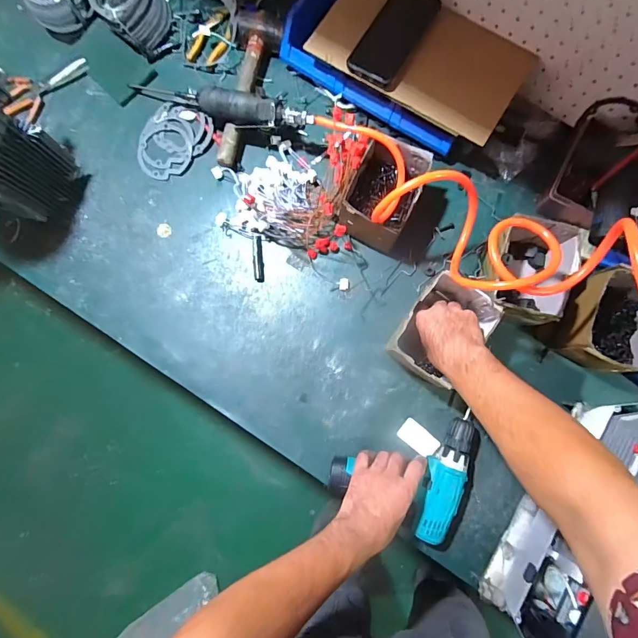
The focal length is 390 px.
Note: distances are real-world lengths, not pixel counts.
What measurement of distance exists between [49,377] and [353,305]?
1296 mm

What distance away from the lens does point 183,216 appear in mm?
696

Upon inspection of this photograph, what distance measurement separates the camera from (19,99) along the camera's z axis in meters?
0.731

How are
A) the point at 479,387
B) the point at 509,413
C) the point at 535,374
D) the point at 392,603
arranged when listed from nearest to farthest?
the point at 509,413 → the point at 479,387 → the point at 535,374 → the point at 392,603

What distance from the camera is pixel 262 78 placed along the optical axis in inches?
28.43

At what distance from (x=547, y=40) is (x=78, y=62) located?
803 millimetres

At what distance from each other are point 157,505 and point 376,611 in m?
0.791

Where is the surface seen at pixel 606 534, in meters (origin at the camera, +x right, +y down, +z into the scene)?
(0.203, 0.152, 0.258)

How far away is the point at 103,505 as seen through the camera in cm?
132.2

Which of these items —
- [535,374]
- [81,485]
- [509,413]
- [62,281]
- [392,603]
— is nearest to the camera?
[509,413]

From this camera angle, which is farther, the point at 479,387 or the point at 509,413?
the point at 479,387

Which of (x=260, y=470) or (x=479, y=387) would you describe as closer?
(x=479, y=387)

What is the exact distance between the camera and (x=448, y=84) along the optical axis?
1.987 feet

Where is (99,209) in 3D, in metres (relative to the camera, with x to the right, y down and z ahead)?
(-0.381, -0.190, 0.705)

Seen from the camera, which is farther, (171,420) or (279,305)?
(171,420)

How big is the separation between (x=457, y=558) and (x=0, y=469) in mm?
1542

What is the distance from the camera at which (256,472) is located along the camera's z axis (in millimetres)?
1307

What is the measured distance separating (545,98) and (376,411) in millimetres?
601

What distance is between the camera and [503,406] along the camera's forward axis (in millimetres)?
380

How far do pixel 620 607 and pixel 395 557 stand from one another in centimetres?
117.8

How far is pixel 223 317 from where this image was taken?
2.193 feet

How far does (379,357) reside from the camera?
635 millimetres

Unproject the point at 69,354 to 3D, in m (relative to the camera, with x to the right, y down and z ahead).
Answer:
(-0.890, 0.130, 1.446)
